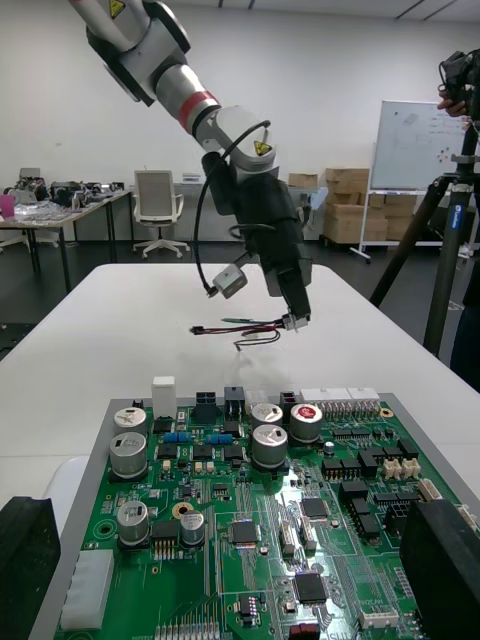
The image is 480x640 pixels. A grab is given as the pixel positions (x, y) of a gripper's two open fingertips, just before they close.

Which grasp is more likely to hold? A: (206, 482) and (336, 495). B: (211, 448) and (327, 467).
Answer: B

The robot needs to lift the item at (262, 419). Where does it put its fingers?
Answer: [[249, 411], [297, 476]]

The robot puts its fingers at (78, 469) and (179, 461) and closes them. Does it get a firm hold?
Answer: Yes

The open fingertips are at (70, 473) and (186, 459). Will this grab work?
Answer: Yes

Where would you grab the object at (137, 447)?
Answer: [[96, 465], [162, 462]]

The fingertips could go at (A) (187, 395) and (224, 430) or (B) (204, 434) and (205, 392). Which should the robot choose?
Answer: B

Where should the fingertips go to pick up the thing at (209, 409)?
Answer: [[195, 438], [199, 389]]

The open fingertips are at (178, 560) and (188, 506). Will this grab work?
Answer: Yes

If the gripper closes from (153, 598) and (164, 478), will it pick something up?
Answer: Yes

